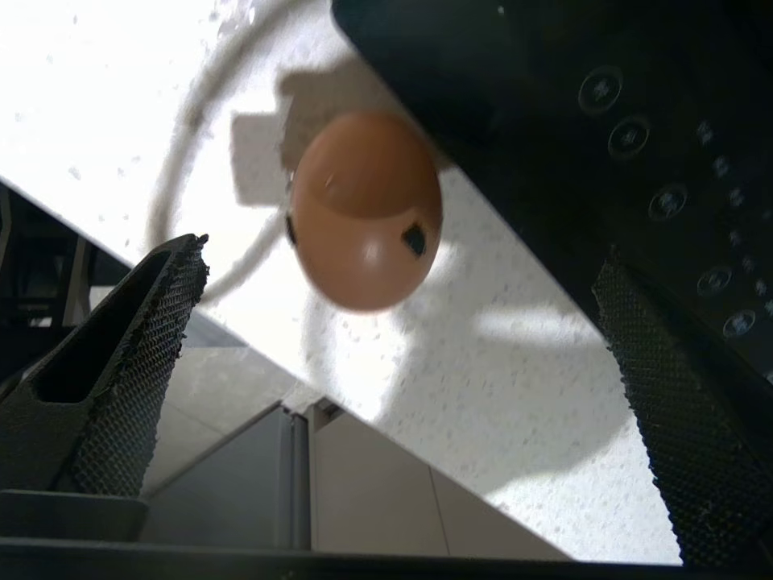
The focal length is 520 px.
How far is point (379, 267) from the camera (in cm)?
13.5
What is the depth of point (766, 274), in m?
0.192
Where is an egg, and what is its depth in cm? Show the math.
Pixel: (366, 210)
Opposite edges: (351, 311), (380, 111)
Apparent span = √((380 − 351)² + (311 − 111)²) = 202 px
True span ≈ 5.4 cm
Depth = focal length × true span / apparent span = 520 × 5.4 / 202 = 13.9 cm
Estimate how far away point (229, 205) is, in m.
0.166
